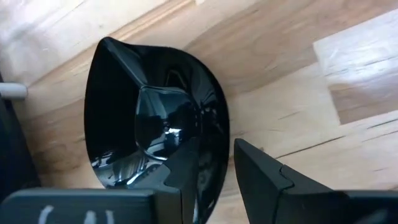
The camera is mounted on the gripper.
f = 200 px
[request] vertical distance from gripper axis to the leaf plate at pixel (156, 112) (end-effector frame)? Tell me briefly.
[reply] 1.6 centimeters up in the tool frame.
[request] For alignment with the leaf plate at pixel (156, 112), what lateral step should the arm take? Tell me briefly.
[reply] Estimate: 3.6 centimeters left.
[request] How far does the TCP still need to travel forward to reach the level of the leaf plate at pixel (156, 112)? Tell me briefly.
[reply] Still 1.5 centimeters.
